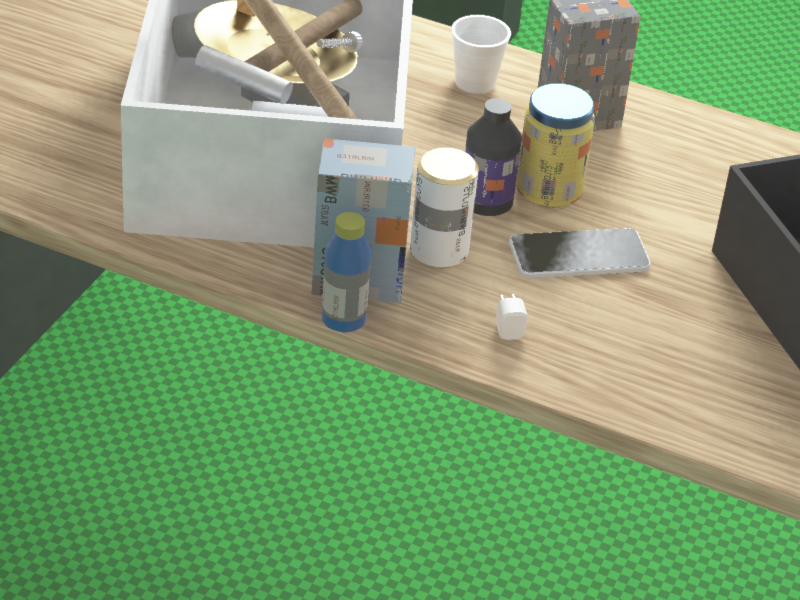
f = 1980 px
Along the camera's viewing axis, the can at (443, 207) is 2.14 metres out.
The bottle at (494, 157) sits 2.23 metres from the camera.
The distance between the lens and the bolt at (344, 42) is 2.31 metres.
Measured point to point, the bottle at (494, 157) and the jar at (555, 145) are 0.07 metres apart.
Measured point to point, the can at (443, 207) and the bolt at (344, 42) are 0.29 metres apart.
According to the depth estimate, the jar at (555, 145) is 2.24 metres from the camera.
